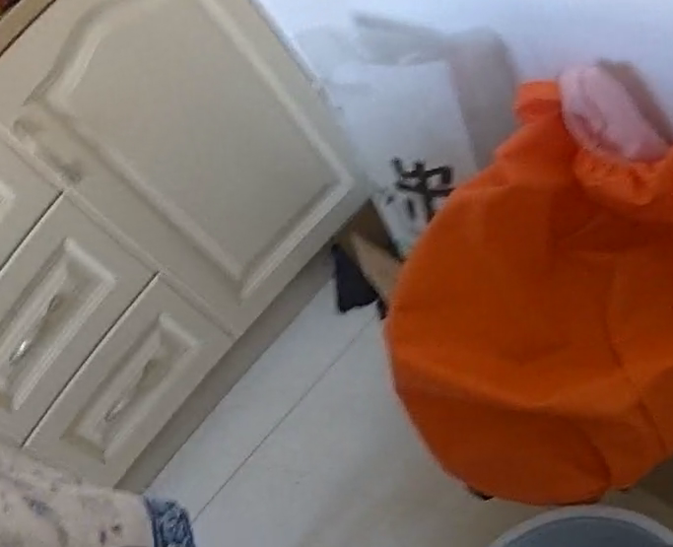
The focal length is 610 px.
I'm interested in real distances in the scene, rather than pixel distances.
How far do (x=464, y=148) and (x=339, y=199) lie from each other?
57.5 centimetres

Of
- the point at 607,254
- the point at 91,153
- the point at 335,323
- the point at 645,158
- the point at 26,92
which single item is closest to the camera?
the point at 645,158

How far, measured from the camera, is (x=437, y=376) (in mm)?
503

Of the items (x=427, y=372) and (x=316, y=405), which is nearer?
(x=427, y=372)

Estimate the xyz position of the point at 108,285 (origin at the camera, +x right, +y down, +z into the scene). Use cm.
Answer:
(-37.6, 0.9, 96.1)

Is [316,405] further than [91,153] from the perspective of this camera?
Yes

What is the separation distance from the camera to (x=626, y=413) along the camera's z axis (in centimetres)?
40.9

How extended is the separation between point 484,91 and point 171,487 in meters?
0.942

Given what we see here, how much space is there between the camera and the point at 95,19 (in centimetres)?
79.0

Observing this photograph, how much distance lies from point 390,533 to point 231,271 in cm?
53.2

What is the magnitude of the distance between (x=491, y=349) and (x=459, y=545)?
0.416 metres

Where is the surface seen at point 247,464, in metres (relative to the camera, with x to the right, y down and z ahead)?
(-0.166, 0.342, 1.063)

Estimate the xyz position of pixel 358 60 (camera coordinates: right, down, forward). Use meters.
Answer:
(0.019, -0.225, 0.615)

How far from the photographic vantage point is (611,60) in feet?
1.511

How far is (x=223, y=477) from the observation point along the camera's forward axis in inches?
42.29

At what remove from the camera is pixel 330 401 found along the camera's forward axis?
105.3 centimetres

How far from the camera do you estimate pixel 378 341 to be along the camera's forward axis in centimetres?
108.3

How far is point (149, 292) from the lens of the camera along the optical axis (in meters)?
1.008

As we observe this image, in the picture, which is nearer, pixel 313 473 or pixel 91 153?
pixel 91 153

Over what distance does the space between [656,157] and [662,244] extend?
7.4 cm

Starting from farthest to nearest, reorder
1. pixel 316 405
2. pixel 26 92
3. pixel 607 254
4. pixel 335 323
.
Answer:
pixel 335 323, pixel 316 405, pixel 26 92, pixel 607 254

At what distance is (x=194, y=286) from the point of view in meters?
1.059

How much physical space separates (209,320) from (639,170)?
2.721 feet
